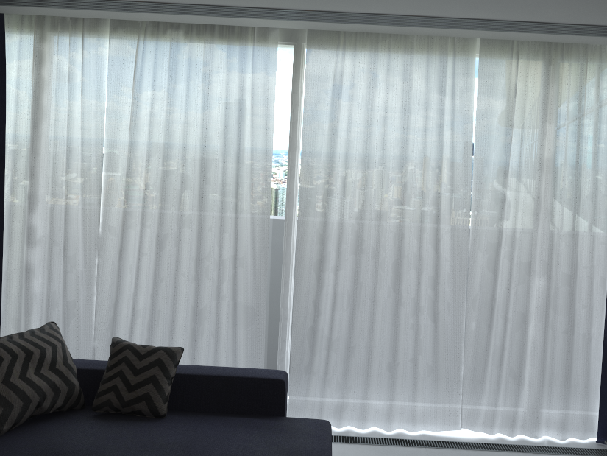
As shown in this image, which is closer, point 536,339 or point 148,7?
point 148,7

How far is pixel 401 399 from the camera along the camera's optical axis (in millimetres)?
4311

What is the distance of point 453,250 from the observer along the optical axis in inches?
164

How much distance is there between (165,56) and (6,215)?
1473 millimetres

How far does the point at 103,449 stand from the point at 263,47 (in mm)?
2505

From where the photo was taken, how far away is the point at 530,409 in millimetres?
4268

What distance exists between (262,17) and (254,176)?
102 centimetres

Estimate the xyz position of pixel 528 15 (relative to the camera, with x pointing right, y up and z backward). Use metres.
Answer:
(1.21, 1.14, -3.36)

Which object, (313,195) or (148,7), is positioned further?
(313,195)

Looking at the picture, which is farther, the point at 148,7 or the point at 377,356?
the point at 377,356

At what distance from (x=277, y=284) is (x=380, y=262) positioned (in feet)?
2.33

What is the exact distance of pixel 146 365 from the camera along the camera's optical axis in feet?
11.8

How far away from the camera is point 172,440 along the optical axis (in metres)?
3.23

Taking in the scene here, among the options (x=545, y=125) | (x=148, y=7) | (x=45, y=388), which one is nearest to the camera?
(x=45, y=388)

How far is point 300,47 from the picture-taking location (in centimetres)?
423

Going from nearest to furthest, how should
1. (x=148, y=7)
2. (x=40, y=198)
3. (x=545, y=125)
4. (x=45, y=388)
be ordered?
(x=45, y=388), (x=148, y=7), (x=545, y=125), (x=40, y=198)

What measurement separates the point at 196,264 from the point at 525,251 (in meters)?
2.13

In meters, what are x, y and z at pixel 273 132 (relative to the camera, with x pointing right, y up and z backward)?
(-0.20, 0.62, -4.22)

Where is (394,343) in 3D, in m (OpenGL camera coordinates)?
(0.59, -0.74, -4.22)

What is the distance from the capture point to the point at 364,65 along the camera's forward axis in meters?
4.14

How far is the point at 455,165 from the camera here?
414cm

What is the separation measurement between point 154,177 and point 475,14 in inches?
89.3

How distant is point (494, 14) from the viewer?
3.39m
